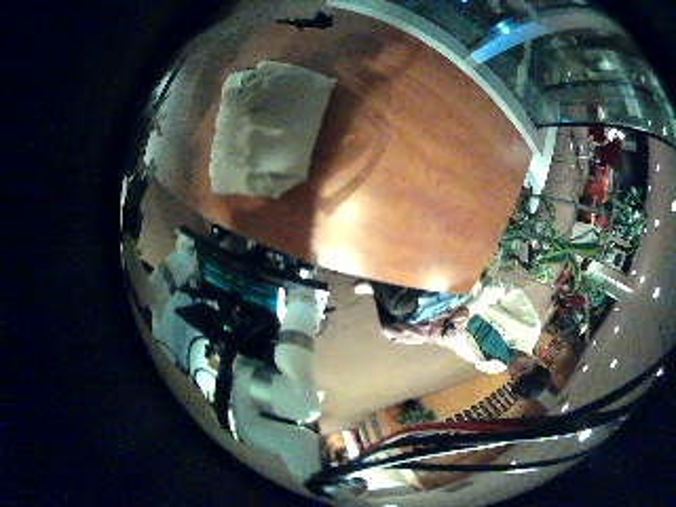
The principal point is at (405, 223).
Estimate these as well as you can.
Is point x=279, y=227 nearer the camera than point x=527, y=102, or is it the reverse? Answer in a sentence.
In this photo, of point x=279, y=227 and point x=527, y=102, the one closer to the camera is point x=279, y=227.
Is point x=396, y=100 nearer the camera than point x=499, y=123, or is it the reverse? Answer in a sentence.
In this photo, of point x=396, y=100 and point x=499, y=123, the one closer to the camera is point x=396, y=100.
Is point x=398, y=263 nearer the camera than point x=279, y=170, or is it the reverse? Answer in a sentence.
In this photo, of point x=398, y=263 and point x=279, y=170, the one closer to the camera is point x=279, y=170.
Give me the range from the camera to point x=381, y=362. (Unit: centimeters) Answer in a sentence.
From where the picture was taken, point x=381, y=362 is about 167 centimetres away.
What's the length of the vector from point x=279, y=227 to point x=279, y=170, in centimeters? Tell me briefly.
Straight-line distance, point x=279, y=227 to point x=279, y=170: 12 centimetres.
